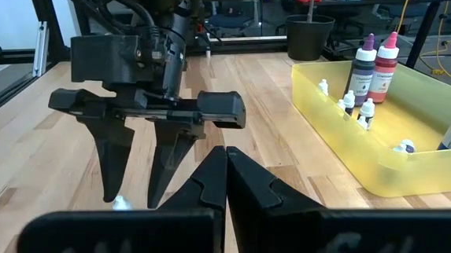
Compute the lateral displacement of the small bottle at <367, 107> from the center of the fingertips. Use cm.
Right: 23 cm
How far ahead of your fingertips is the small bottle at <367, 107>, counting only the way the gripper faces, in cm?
25 cm
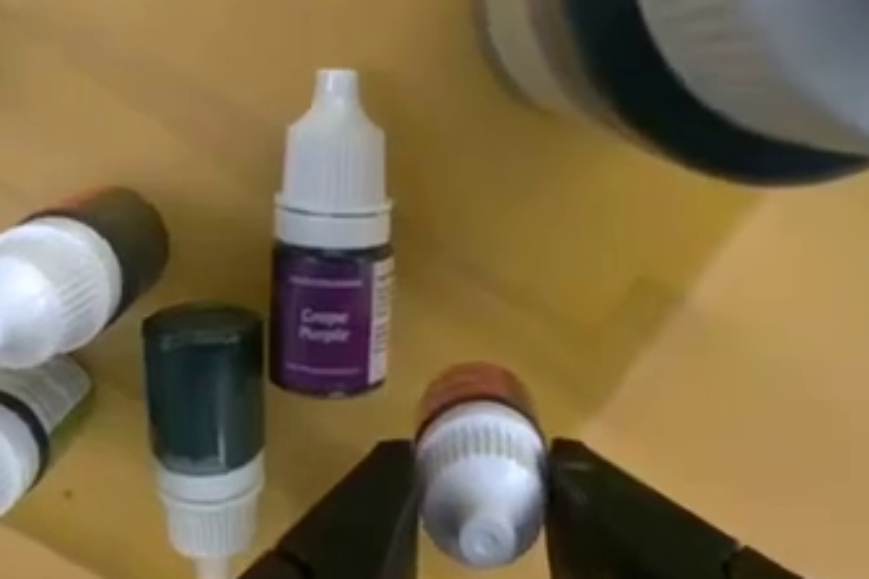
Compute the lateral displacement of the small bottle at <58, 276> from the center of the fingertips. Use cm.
Left: 6 cm
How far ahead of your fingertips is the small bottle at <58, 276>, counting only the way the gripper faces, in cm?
1 cm
